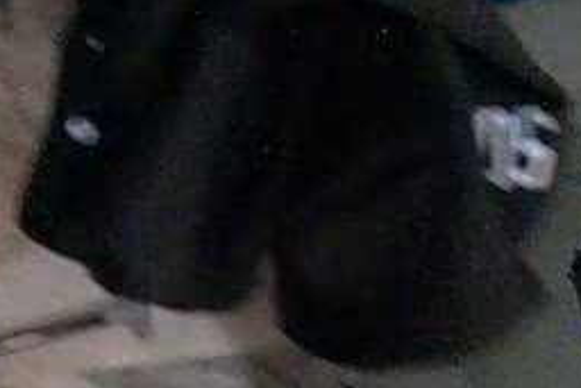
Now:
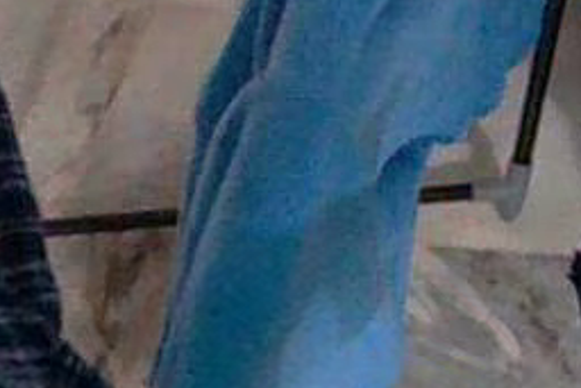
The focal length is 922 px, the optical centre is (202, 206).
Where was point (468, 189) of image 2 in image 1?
[102, 317]
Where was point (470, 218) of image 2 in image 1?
[111, 341]
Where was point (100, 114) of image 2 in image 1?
out of view
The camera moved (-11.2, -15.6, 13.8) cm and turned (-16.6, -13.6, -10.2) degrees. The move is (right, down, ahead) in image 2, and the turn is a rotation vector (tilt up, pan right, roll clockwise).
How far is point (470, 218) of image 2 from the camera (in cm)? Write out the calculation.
In image 1: (111, 341)
Lens distortion: small
With the camera's turn undone = (111, 341) rotated by (16.6, 13.6, 10.2) degrees = (333, 74)
Shift in y = 74 - 218 = -144 px
Pixels from centre = 74 - 206 = -132 px
Depth = (focal length × move down - pixels from centre × move ahead) / shift = (922 × (-15.6) - (-132) × 13.8) / (-144) = (-14383.2 - (-1821.6)) / (-144) = -12561.6 / (-144) = 87.2 cm
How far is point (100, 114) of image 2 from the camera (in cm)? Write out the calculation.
In image 1: out of view, so can't triangulate
Depth ≈ 94.7 cm
